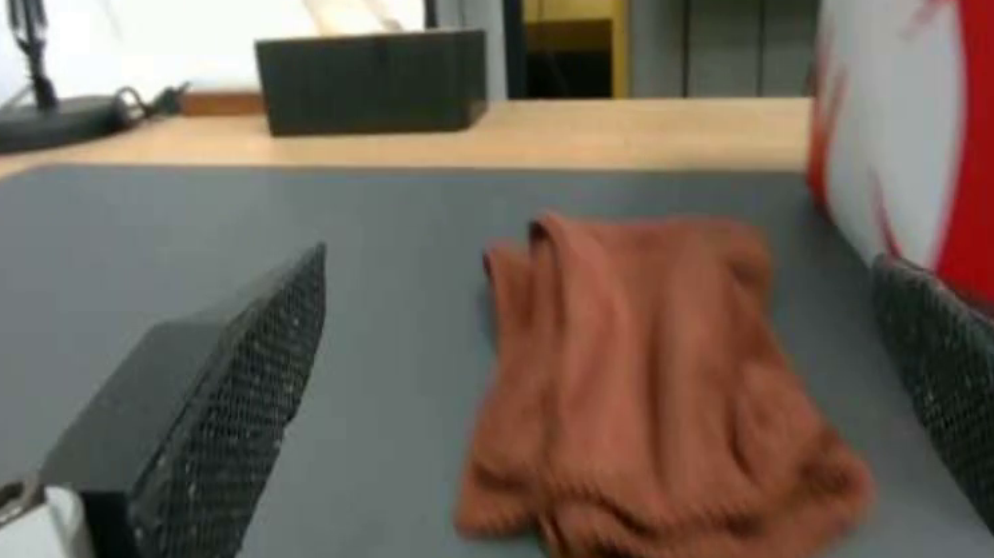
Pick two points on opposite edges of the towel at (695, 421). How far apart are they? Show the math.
Actual span ~ 12.5 cm
Edge pixels: (476, 417), (831, 424)
Apparent span = sqrt((831 - 476)**2 + (424 - 417)**2) = 355 px
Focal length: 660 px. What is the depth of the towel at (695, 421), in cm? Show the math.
Depth = focal length * actual span / apparent span = 660 * 12.5 / 355 = 23.2 cm
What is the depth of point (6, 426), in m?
0.28
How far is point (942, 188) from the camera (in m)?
0.24
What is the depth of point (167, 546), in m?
0.07
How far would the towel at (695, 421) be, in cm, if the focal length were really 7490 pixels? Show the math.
Depth = focal length * actual span / apparent span = 7490 * 12.5 / 355 = 263.7 cm
